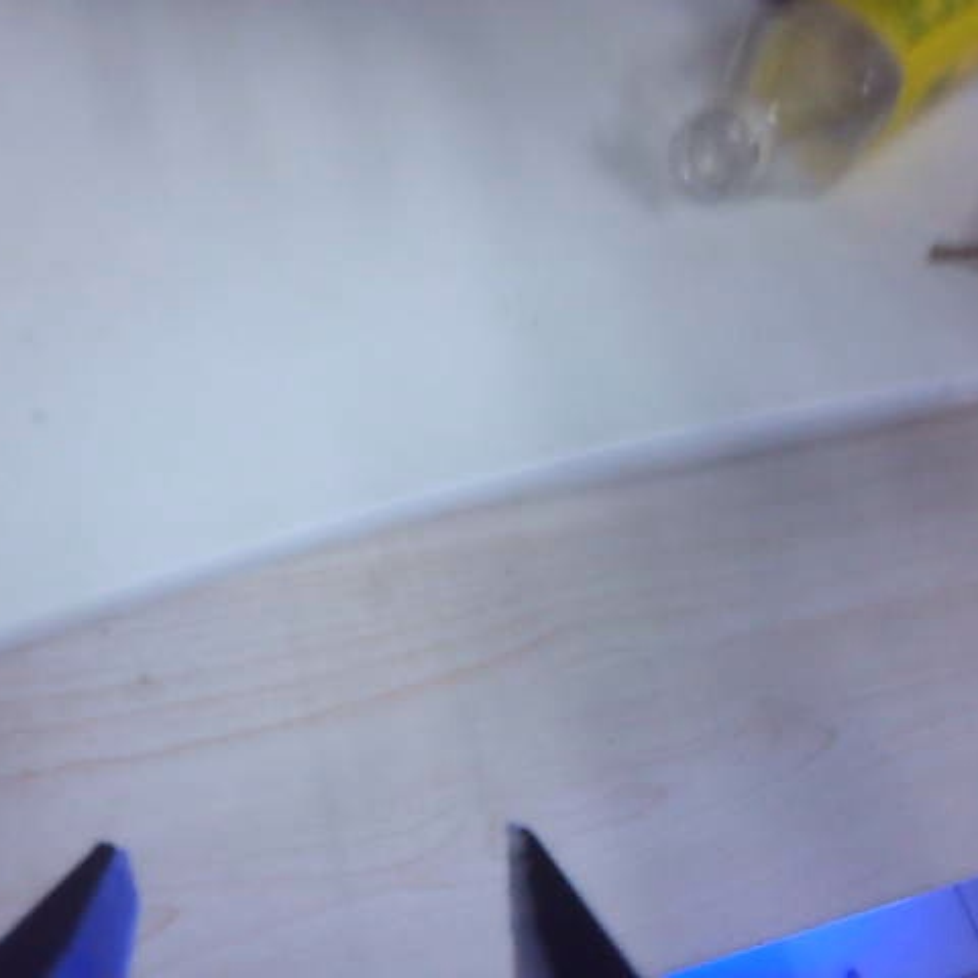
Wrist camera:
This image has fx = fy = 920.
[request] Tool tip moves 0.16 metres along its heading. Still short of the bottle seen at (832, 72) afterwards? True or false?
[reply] true
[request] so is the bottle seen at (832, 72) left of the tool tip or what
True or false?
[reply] false
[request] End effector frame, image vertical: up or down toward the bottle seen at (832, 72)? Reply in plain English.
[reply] Shift up, then it points at the bottle seen at (832, 72).
